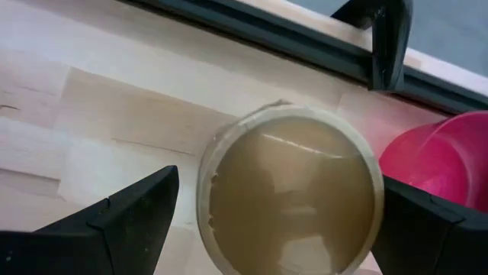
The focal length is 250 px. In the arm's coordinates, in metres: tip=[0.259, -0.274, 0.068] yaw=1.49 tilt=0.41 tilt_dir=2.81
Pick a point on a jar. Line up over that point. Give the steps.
Jar: at (290, 187)
Going straight down, the gripper lands at: (266, 177)
Gap right in the image ≈ 0.000 m
Gap up in the image ≈ 0.002 m
Image right, in the arm's axes = (cos(yaw), sin(yaw)) = (cos(1.49), sin(1.49)) = (0.081, 0.997)
Image up, in the arm's axes = (-sin(yaw), cos(yaw)) = (-0.997, 0.081)
Move = gap right × image right + gap up × image up = 0.000 × (0.081, 0.997) + 0.002 × (-0.997, 0.081) = (-0.002, 0.000) m
Target = tip + move = (0.259, -0.274) + (-0.002, 0.000) = (0.257, -0.274) m
Distance to move = √((-0.002)² + 0.000²) = 0.002 m
Already lined up (within 0.02 m)? 0.002 < 0.02, so yes
